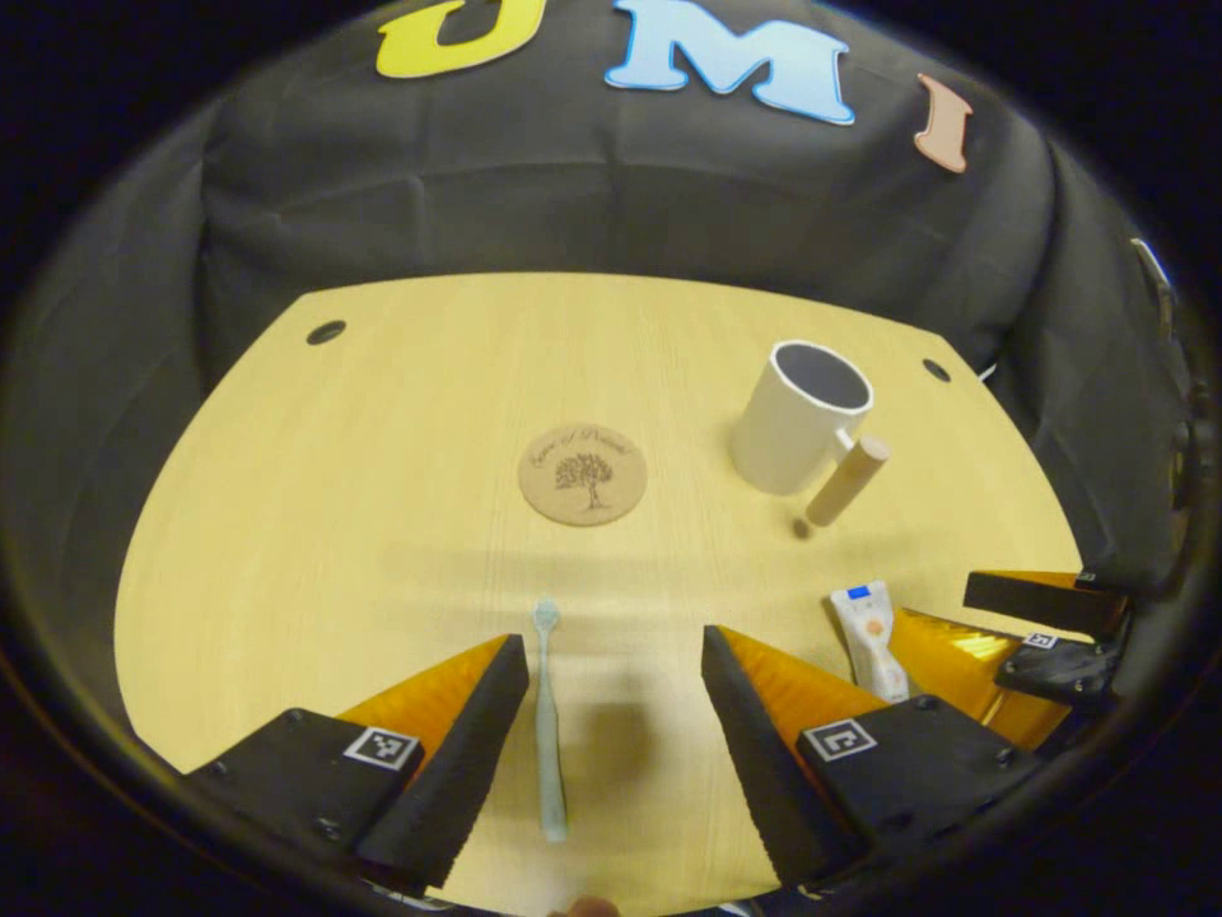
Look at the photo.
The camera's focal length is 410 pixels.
The width across the cork coaster works out to 4 in.
